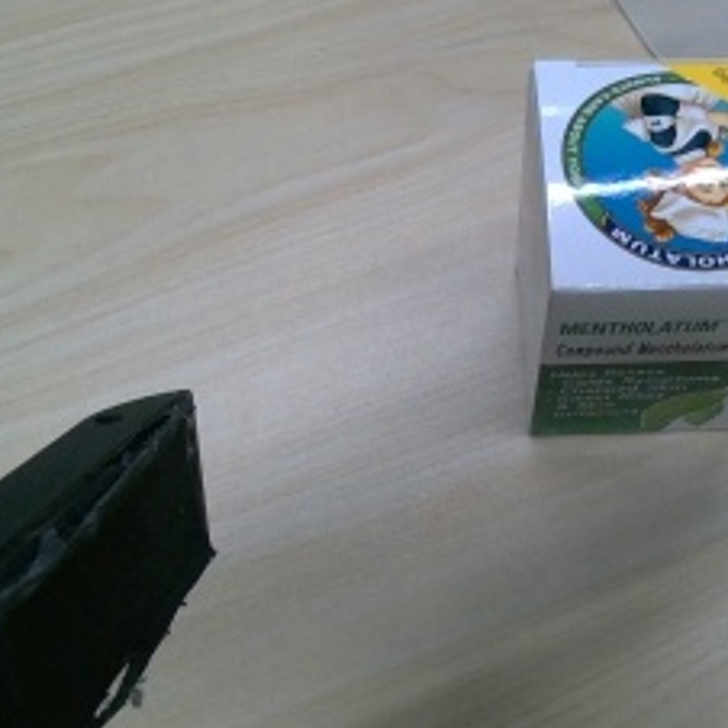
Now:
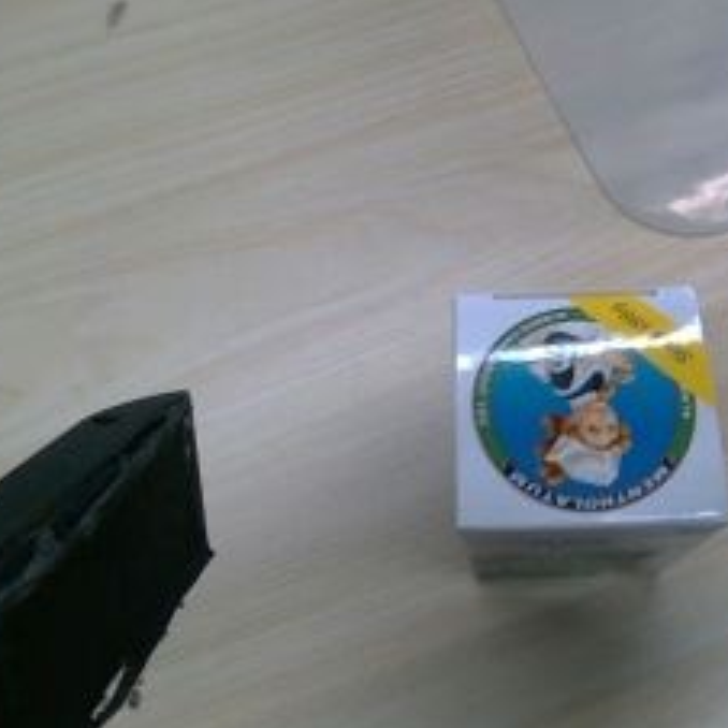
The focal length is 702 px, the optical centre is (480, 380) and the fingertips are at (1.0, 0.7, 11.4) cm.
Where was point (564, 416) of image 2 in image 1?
[669, 173]
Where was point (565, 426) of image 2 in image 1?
[670, 183]
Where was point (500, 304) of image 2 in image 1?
[585, 71]
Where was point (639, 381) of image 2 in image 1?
out of view
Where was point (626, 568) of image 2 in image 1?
[702, 413]
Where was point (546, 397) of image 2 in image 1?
[646, 155]
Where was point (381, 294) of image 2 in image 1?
[416, 153]
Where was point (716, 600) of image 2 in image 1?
out of view
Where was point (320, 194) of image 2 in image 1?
[346, 56]
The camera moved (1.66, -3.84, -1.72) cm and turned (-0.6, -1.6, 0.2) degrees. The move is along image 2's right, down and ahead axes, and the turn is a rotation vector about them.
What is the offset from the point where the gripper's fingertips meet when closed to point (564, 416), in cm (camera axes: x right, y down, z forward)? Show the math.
In image 1: (669, 173)
Lens distortion: small
Without the rotation = (669, 173) rotated by (0.6, 1.6, -0.2) degrees = (690, 163)
Disparity in y = 163 - 416 = -253 px
Pixels from centre = 163 - 380 = -217 px
Depth = (focal length * move down - pixels from centre * move ahead) / disparity = (702 * (-3.84) - (-217) * (-1.72)) / (-253) = (-2695.68 - 373.24) / (-253) = -3068.92 / (-253) = 12.1 cm
Right of the camera = (x - centre x) * depth / focal length = (564 - 480) * 12.1 / 702 = 1.4 cm
Down from the camera = (y - centre y) * depth / focal length = (416 - 380) * 12.1 / 702 = 0.6 cm
From the fingertips = (right, down, depth) - fingertips = (1.4, 0.6, 12.1) - (1.0, 0.7, 11.4) = (0.4, -0.1, 0.7) cm
Between the fingers? maybe
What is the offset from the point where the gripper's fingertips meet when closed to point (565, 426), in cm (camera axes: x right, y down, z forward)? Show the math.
In image 1: (670, 183)
Lens distortion: small
Without the rotation = (670, 183) rotated by (0.6, 1.6, -0.2) degrees = (691, 173)
Disparity in y = 173 - 426 = -253 px
Pixels from centre = 173 - 380 = -207 px
Depth = (focal length * move down - pixels from centre * move ahead) / disparity = (702 * (-3.84) - (-207) * (-1.72)) / (-253) = (-2695.68 - 356.04) / (-253) = -3051.72 / (-253) = 12.1 cm
Right of the camera = (x - centre x) * depth / focal length = (565 - 480) * 12.1 / 702 = 1.5 cm
Down from the camera = (y - centre y) * depth / focal length = (426 - 380) * 12.1 / 702 = 0.8 cm
From the fingertips = (right, down, depth) - fingertips = (1.5, 0.8, 12.1) - (1.0, 0.7, 11.4) = (0.5, 0.1, 0.7) cm
Between the fingers? maybe
